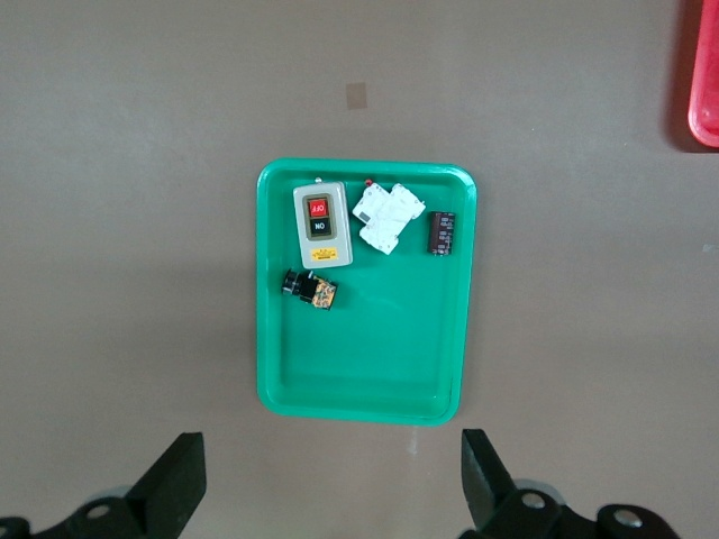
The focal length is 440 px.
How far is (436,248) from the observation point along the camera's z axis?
0.522 metres

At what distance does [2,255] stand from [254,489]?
1.577 feet

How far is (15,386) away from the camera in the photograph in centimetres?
63.1

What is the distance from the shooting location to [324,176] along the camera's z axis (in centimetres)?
53.2

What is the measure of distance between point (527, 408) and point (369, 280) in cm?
27.4

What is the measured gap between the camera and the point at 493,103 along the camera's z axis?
1.678 ft

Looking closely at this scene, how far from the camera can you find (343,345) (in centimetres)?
58.1

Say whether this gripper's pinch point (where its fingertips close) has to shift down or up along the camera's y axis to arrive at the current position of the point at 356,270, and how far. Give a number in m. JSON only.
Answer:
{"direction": "up", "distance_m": 0.068}

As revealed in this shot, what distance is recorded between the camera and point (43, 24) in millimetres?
532

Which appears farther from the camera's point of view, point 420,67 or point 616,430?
point 616,430

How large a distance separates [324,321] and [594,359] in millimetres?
356

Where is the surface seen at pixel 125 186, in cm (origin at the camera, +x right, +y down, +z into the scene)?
(-31.0, -11.4, 56.3)

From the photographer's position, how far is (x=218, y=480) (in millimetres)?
636

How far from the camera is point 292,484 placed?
0.629 metres

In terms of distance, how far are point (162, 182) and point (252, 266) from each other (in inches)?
6.20

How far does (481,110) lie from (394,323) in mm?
283

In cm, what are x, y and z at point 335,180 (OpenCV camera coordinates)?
(-3.4, -11.5, 53.4)

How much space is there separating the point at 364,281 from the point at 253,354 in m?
0.185

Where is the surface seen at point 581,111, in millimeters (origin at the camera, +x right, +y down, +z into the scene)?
(256, -191, 506)

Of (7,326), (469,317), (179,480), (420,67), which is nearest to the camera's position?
(179,480)

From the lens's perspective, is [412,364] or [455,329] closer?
[455,329]

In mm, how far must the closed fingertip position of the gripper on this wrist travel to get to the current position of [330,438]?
478

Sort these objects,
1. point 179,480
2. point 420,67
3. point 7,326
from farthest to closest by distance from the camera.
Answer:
point 7,326, point 420,67, point 179,480

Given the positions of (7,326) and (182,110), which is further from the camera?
(7,326)

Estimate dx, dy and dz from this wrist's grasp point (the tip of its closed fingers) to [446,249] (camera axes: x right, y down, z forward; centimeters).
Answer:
(11.0, -9.2, 35.8)

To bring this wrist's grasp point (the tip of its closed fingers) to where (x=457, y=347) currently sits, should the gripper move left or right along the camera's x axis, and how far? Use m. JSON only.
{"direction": "right", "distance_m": 0.128}

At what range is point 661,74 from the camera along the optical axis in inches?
19.38
